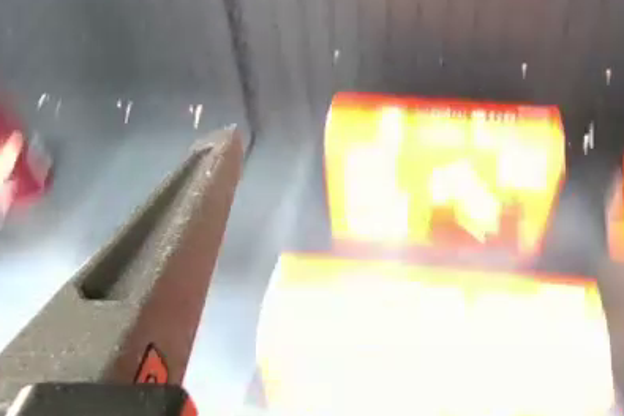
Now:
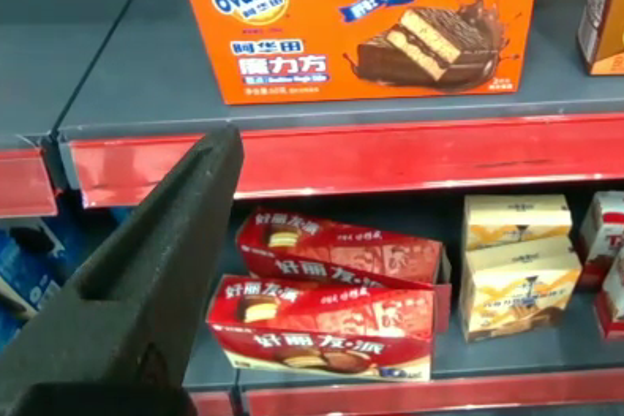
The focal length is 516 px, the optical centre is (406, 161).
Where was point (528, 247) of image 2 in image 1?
out of view
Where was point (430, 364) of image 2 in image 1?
out of view
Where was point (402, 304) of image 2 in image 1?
out of view
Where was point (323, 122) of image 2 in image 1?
out of view
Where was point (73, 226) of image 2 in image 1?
hidden
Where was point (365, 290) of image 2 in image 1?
out of view
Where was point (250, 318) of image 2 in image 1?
out of view
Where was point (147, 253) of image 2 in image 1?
on the gripper
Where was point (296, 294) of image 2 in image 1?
out of view
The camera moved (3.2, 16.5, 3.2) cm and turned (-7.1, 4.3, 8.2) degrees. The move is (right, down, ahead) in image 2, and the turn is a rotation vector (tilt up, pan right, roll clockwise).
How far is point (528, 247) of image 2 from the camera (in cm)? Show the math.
In image 1: out of view, so can't triangulate
Depth by eye ~ 57.8 cm
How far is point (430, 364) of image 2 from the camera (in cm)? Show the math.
In image 1: out of view, so can't triangulate
Depth by eye ~ 59.5 cm
